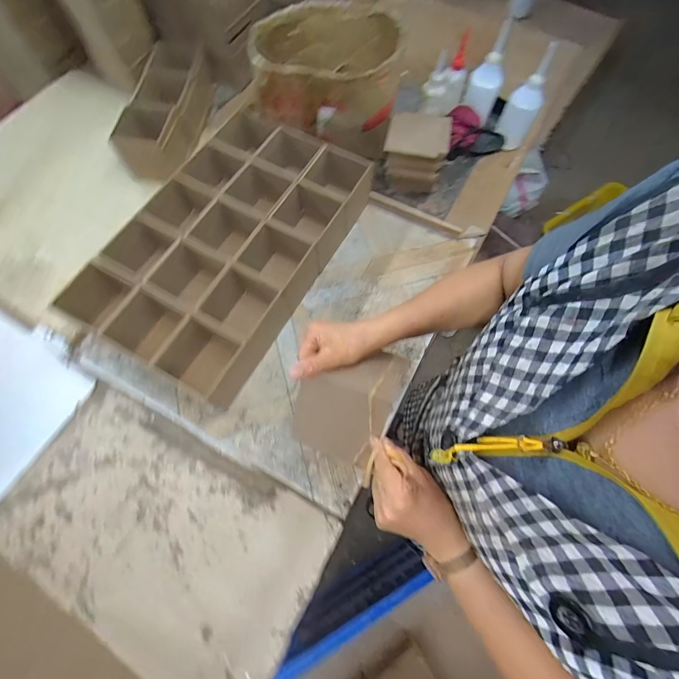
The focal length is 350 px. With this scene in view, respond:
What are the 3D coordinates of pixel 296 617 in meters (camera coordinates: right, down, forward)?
(-0.067, 0.428, 0.536)

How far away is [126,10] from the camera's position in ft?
2.36

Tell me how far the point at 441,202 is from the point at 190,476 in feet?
2.49

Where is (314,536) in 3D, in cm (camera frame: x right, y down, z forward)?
(-4.1, 31.8, 56.3)

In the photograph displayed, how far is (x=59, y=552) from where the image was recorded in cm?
56.8

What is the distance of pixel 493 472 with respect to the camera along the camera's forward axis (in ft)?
0.80

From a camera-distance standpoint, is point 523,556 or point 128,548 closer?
point 523,556

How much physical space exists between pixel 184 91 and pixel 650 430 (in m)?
0.98

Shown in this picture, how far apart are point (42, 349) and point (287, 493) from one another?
57.0cm

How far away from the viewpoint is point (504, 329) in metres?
0.29

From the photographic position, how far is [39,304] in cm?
72.3

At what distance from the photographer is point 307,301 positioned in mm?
715

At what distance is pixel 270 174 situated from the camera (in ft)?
2.27

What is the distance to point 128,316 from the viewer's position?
0.60 m

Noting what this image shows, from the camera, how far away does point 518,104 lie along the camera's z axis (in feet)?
2.50

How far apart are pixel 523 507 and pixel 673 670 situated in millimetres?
86

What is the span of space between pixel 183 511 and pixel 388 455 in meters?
0.41

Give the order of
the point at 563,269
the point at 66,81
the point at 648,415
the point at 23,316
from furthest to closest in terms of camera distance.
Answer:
1. the point at 66,81
2. the point at 23,316
3. the point at 563,269
4. the point at 648,415

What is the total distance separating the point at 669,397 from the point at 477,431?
0.11 metres

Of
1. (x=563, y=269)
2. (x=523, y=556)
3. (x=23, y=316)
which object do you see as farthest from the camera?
(x=23, y=316)

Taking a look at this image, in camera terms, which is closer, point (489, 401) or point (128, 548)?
point (489, 401)

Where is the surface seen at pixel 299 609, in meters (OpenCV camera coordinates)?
(-0.063, 0.418, 0.540)
